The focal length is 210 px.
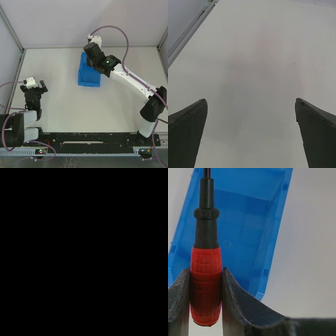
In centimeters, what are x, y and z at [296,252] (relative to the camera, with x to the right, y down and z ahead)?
(8.3, 0.1, 42.8)

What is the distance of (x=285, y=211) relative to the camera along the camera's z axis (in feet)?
1.44

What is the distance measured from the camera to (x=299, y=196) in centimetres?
44.8

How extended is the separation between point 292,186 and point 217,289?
37.0 cm

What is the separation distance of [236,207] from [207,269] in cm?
32.0

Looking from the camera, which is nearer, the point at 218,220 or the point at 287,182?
the point at 287,182

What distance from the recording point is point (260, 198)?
433 mm

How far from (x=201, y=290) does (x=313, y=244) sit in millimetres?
343

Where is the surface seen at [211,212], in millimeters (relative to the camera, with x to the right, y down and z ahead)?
(-25, -24, 125)

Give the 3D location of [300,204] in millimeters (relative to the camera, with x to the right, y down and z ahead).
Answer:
(95, -96, 445)

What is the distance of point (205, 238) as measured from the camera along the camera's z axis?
12.6 centimetres

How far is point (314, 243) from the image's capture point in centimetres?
43.4

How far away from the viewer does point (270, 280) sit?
413 millimetres

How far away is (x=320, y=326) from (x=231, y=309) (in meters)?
0.05

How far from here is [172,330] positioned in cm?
5.8

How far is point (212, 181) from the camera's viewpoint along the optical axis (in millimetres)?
126

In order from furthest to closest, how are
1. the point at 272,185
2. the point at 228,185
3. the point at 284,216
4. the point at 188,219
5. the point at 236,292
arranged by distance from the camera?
1. the point at 284,216
2. the point at 228,185
3. the point at 272,185
4. the point at 188,219
5. the point at 236,292

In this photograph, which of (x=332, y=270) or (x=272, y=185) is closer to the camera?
(x=272, y=185)

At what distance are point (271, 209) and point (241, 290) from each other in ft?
0.98

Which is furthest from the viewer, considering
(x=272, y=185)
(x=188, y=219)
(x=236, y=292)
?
(x=272, y=185)

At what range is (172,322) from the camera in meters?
0.06

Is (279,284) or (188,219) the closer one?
(188,219)

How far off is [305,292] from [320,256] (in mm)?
77
